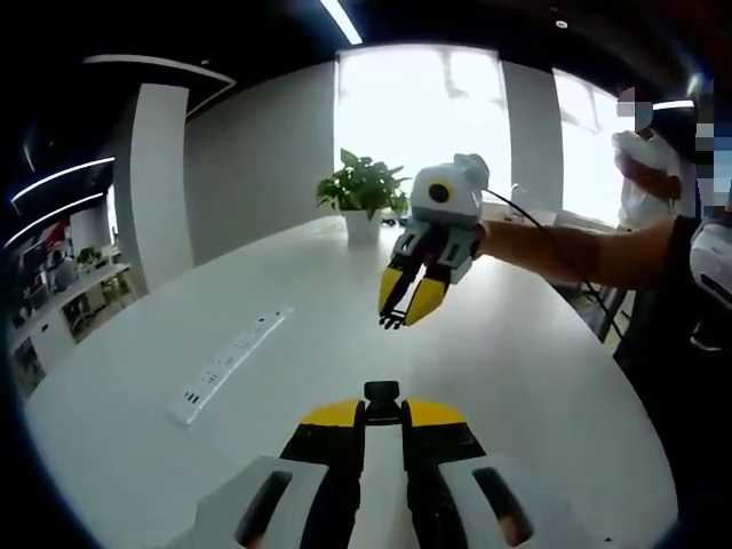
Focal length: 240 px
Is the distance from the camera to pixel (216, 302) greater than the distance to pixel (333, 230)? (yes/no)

No.

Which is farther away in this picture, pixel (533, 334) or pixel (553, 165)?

I think pixel (553, 165).

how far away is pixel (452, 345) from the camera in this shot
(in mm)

327mm or so.

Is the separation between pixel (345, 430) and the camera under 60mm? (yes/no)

No.

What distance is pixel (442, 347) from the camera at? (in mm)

Around 328mm.

